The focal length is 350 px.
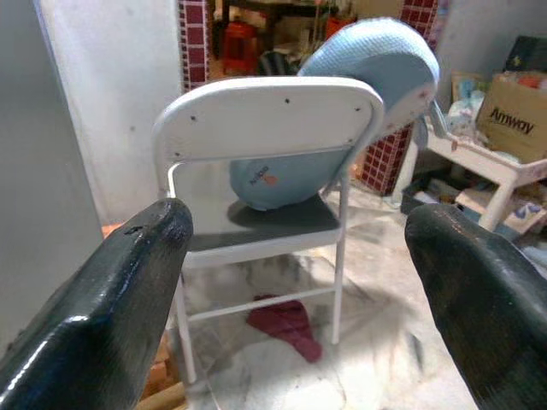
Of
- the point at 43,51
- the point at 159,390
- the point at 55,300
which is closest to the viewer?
the point at 55,300

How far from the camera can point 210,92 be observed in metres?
0.511

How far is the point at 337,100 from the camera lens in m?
0.598

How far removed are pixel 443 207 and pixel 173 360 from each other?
886 mm

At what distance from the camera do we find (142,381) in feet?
0.237

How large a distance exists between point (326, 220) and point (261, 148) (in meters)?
0.281

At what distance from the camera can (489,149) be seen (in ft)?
4.408

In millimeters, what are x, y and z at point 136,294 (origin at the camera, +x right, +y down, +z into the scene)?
(-26, 17, 64)

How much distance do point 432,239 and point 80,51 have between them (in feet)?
3.314

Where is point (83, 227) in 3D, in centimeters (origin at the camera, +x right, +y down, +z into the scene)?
(-34.7, 4.7, 62.6)

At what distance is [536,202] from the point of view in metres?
1.309

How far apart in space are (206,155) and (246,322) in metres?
0.611

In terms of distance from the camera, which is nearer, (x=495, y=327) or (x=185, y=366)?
(x=495, y=327)

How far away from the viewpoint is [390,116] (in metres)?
0.711

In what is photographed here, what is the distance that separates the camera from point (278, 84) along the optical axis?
533 millimetres

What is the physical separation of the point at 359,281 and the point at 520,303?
1.205m

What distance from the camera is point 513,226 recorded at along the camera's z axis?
1306mm

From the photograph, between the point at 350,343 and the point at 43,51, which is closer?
the point at 43,51

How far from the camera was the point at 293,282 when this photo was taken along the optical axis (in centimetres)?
118.4

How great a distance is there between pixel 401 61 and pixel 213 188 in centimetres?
53.9

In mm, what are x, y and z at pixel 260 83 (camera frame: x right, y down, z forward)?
(-18, -183, 526)

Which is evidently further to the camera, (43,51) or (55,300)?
(43,51)

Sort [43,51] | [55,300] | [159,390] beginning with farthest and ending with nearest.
1. [159,390]
2. [43,51]
3. [55,300]
